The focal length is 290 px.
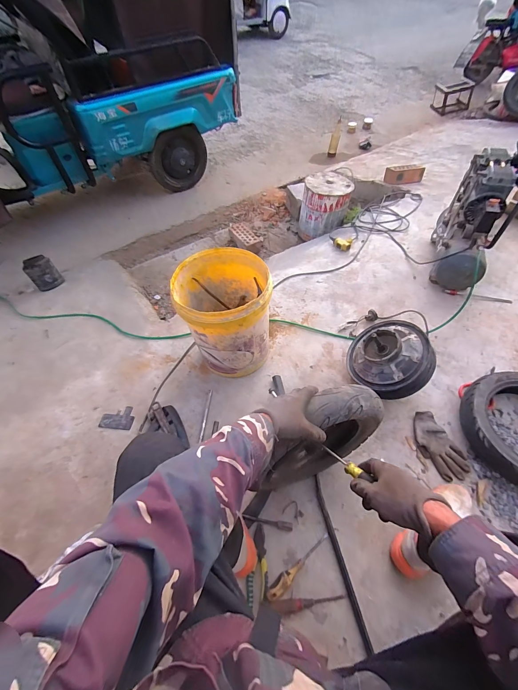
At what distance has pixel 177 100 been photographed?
167.0 centimetres

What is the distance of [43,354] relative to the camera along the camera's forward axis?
1.209 meters

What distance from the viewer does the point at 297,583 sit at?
718mm

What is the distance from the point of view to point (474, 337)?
3.709 feet

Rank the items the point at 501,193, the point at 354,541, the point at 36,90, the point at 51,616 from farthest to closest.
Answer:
the point at 36,90
the point at 501,193
the point at 354,541
the point at 51,616

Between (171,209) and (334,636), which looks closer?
(334,636)

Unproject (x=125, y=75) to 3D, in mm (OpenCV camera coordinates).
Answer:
(-762, -1542, 1667)

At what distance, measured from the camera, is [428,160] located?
2107mm

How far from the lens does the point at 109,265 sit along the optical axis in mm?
1700

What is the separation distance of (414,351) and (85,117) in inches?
76.63

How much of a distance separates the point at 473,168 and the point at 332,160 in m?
1.505

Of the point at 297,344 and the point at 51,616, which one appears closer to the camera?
the point at 51,616

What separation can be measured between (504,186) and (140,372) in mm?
1468

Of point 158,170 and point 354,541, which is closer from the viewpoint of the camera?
point 354,541

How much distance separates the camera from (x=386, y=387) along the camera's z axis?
903mm

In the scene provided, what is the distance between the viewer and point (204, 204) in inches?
81.99

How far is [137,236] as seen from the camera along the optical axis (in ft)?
6.016

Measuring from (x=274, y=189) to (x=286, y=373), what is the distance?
1.608 m

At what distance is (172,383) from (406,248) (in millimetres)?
1282

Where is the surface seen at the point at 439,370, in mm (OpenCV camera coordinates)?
(662, 92, 1069)

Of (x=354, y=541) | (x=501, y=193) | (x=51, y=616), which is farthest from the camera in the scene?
(x=501, y=193)

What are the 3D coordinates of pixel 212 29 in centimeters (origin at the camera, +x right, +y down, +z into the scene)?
(-26.3, -176.7, 163.2)

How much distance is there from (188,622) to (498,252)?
5.856 ft
